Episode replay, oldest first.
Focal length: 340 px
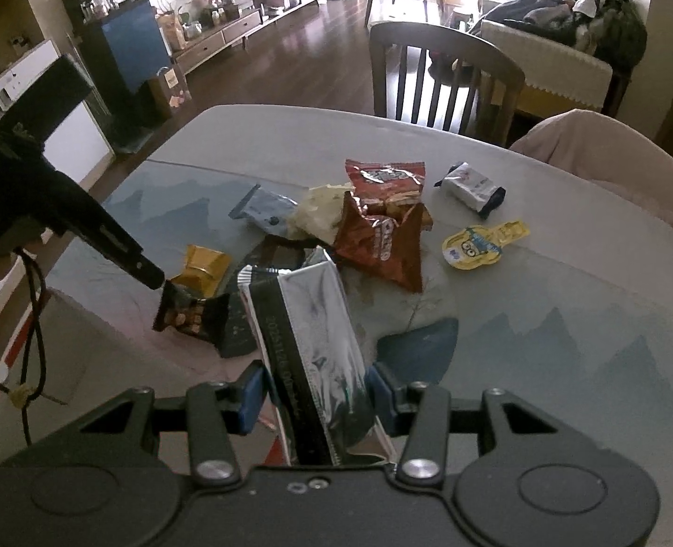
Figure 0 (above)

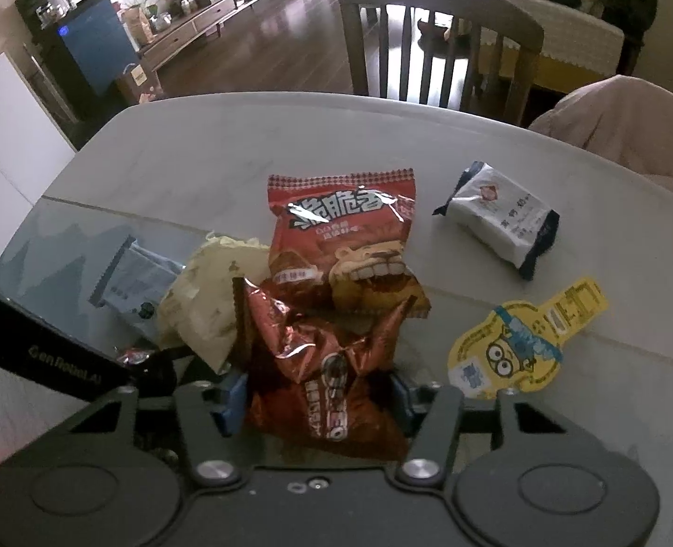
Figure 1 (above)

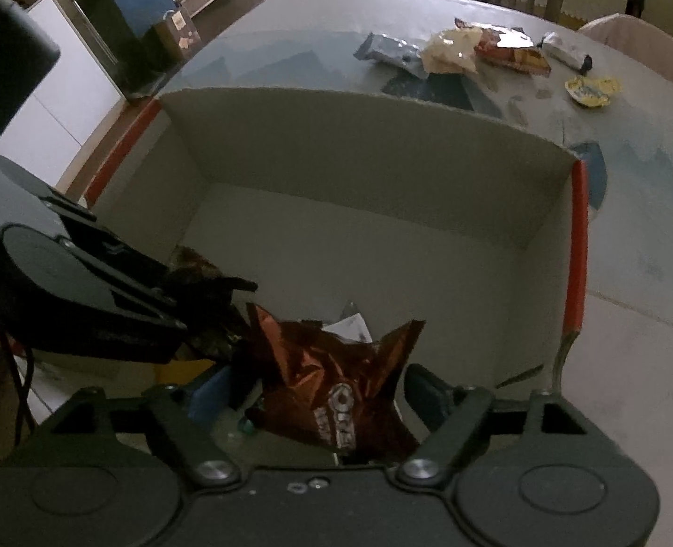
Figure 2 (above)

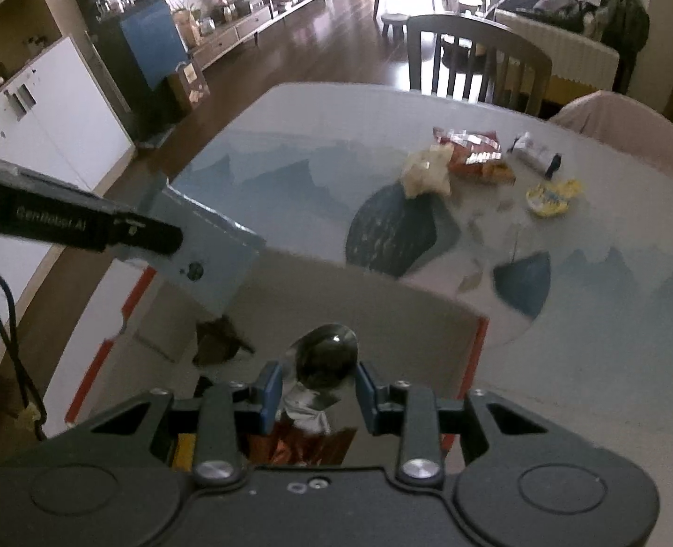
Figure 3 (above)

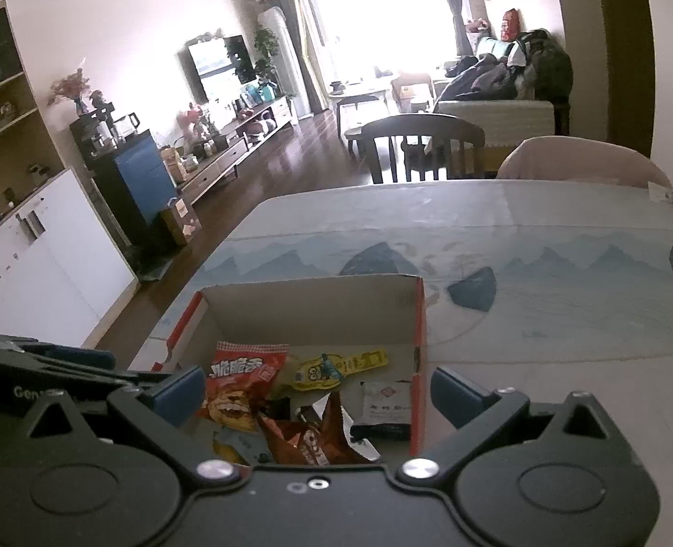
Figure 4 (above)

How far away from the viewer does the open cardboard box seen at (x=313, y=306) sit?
I'd estimate 39.3cm.
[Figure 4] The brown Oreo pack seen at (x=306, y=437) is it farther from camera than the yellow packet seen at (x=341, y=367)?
No.
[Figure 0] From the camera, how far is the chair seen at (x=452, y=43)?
Maybe 71.0cm.
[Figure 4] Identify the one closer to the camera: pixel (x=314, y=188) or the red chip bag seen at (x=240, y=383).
Looks like the red chip bag seen at (x=240, y=383).
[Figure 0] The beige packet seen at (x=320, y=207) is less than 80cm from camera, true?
Yes.
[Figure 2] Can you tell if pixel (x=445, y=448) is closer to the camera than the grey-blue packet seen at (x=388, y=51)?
Yes.
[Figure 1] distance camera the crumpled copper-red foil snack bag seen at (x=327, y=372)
Looks like 12.1cm.
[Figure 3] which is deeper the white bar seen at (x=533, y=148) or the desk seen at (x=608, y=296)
The white bar is the farther one.
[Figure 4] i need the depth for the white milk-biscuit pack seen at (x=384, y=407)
Somewhere near 32.9cm.
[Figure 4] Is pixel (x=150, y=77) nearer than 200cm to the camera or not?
No.
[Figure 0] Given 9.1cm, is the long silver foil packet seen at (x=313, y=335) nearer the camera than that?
No.
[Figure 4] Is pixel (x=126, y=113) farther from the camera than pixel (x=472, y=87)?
Yes.
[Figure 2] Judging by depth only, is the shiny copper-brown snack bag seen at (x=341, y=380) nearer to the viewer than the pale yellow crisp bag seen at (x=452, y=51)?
Yes.
